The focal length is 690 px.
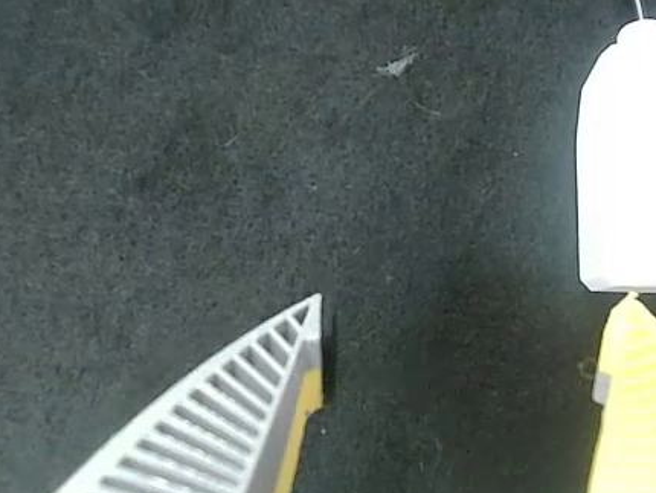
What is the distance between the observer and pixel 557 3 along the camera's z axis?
0.512 ft

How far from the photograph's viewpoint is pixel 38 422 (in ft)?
0.542

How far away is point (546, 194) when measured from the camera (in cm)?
15.5

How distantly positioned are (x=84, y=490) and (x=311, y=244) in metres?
0.085

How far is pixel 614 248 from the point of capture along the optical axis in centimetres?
12.7

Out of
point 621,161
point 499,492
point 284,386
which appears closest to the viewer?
point 284,386

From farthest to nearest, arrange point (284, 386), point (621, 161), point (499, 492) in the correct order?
point (499, 492) > point (621, 161) > point (284, 386)

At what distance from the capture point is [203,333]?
0.531 ft

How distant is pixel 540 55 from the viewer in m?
0.156

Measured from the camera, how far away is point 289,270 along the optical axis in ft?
0.526

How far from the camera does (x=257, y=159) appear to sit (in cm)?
16.2

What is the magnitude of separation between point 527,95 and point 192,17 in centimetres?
8.1

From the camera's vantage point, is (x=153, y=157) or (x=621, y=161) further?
(x=153, y=157)

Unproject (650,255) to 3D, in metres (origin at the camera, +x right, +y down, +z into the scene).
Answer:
(0.060, 0.002, 0.126)

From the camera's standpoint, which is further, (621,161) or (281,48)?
(281,48)

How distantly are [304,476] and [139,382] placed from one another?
0.141 feet

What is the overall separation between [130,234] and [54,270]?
0.064ft

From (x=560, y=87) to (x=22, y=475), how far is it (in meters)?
0.151

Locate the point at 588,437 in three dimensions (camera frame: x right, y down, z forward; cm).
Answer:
(5.7, 4.2, 15.2)

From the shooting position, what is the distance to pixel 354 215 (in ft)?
0.522

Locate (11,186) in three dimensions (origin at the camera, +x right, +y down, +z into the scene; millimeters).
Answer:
(-74, -14, 168)

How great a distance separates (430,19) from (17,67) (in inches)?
3.91

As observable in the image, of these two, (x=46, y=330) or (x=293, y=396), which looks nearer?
(x=293, y=396)
